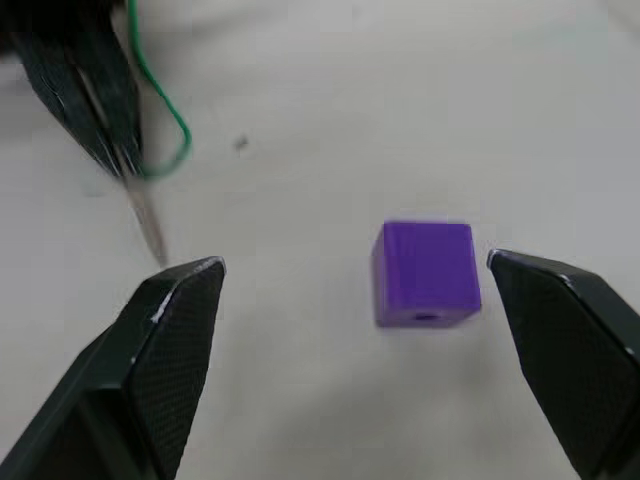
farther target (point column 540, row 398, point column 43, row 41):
Point column 43, row 41.
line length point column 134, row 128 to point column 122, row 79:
1.9 cm.
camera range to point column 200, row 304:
8.3 cm.
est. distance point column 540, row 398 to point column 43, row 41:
19.1 cm.
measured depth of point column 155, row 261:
14.3 cm.
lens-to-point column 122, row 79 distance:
14.8 cm.
